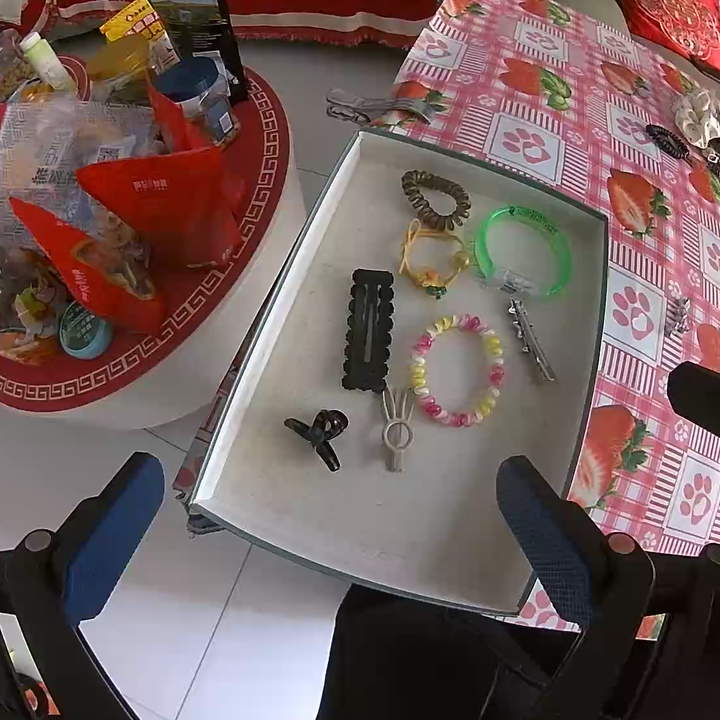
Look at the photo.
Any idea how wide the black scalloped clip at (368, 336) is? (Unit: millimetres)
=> Around 26 mm, I'd say.
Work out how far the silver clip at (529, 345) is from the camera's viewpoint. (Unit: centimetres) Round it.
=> I'd estimate 24 cm.
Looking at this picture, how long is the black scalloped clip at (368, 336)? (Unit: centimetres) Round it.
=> Estimated 8 cm.
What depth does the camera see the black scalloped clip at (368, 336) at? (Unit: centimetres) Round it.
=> Depth: 25 cm.
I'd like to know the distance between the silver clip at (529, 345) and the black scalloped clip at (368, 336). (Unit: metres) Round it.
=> The distance is about 0.11 m.
